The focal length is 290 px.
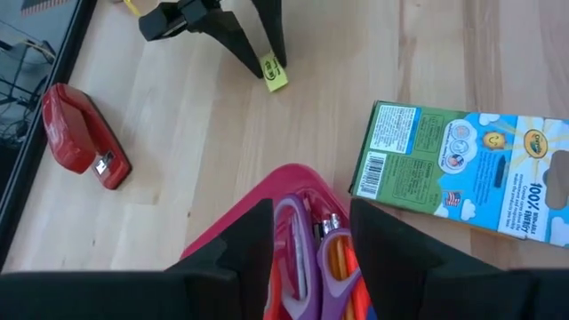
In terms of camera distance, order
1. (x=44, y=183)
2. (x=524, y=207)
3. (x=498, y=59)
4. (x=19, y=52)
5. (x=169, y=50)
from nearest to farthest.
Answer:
1. (x=524, y=207)
2. (x=498, y=59)
3. (x=169, y=50)
4. (x=44, y=183)
5. (x=19, y=52)

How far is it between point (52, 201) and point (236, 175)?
28.9cm

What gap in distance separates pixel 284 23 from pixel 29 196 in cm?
42.5

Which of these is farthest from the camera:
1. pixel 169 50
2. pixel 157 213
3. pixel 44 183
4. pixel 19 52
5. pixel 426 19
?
pixel 19 52

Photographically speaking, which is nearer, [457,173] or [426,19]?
[457,173]

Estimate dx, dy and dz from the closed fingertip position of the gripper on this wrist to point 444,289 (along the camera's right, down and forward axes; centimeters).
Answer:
(1.9, 0.4, -5.7)

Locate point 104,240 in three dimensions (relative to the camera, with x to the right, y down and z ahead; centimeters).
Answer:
(-20.4, 8.6, 31.9)

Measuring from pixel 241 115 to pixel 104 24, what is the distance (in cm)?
34.3

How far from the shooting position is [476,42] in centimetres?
21.6

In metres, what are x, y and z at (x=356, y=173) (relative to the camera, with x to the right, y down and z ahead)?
(0.048, 0.007, 0.199)

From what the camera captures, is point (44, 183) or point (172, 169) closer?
point (172, 169)

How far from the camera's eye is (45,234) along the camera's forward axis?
1.196ft

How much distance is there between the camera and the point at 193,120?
1.032 feet

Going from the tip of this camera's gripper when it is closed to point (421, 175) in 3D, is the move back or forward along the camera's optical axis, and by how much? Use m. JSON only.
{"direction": "forward", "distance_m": 0.070}

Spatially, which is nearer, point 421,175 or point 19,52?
point 421,175

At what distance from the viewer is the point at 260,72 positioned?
28.5 centimetres

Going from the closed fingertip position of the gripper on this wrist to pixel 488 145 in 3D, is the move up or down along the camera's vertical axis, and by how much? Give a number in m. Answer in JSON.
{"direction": "up", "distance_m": 0.030}

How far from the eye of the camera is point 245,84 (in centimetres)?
29.8

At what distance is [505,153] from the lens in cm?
16.5

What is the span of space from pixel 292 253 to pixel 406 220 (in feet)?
0.281

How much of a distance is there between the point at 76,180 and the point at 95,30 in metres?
0.256

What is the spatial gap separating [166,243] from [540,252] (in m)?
0.292

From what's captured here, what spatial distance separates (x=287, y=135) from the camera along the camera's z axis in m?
0.261

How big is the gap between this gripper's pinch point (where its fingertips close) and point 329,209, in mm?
104

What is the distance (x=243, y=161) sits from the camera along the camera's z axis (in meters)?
0.273

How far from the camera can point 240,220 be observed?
86 mm

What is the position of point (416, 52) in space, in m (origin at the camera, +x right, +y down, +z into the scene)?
(0.106, -0.091, 0.234)
